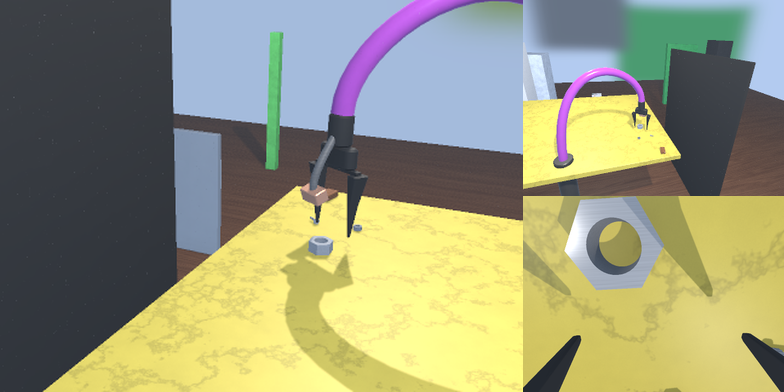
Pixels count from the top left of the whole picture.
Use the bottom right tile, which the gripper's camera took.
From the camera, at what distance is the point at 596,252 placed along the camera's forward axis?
79 mm

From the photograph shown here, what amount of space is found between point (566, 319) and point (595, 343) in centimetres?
2.7

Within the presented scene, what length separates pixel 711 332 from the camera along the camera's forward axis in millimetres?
111

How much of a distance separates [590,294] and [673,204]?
0.233 ft

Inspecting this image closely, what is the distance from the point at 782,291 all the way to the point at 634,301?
0.09m

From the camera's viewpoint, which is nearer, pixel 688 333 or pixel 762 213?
pixel 762 213

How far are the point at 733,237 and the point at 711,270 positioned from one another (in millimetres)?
21

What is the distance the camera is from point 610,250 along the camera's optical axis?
87 mm

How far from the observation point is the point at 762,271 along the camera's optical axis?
0.316 feet

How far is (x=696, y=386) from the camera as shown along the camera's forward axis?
0.13 m

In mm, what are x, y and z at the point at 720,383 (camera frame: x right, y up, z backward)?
(54, -73, -129)

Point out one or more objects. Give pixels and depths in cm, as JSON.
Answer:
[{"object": "nut", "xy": [590, 238], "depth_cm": 6.9}]

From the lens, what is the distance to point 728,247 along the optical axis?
0.296ft

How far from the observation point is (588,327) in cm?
10.4

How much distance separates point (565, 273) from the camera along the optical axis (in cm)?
9.0

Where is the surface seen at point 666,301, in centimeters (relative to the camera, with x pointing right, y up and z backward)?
(0.8, -0.5, -10.0)
